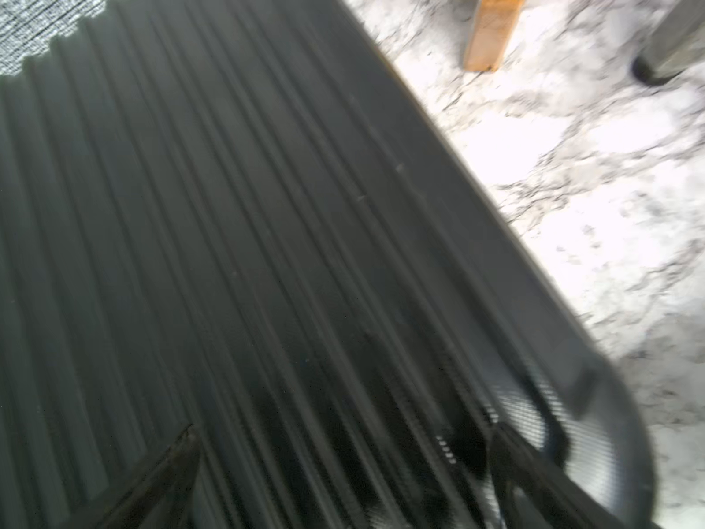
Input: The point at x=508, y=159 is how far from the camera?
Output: 32.9 cm
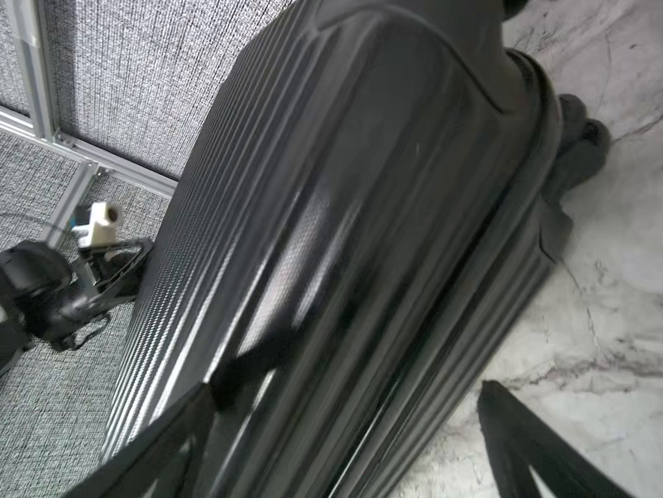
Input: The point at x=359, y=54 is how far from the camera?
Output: 8.1 cm
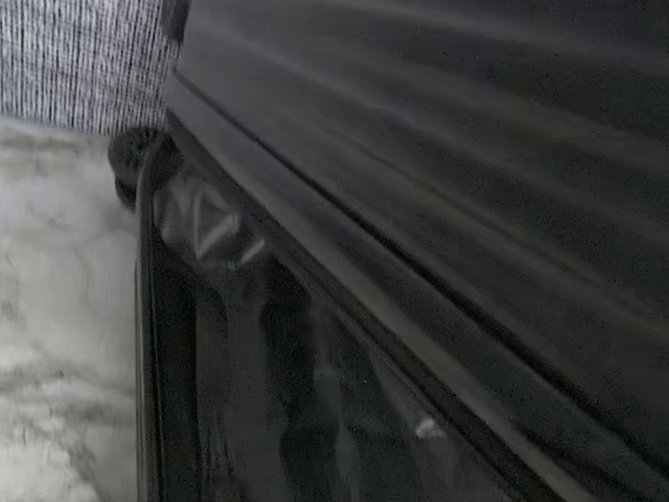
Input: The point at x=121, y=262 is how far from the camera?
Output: 36.2 cm
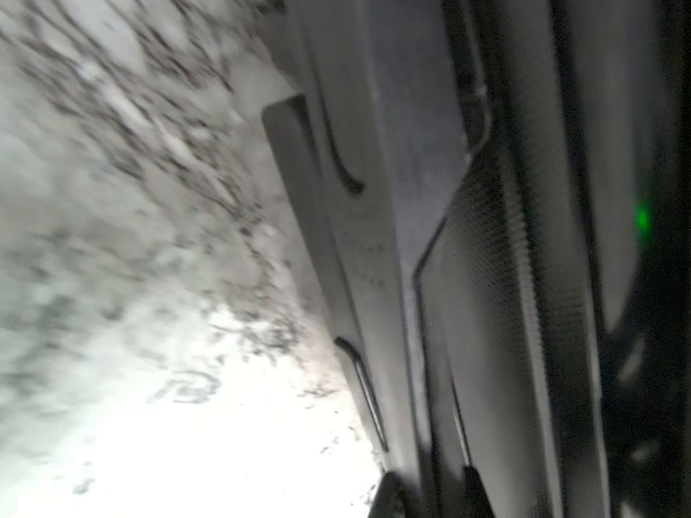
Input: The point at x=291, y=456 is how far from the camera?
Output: 14.2 cm
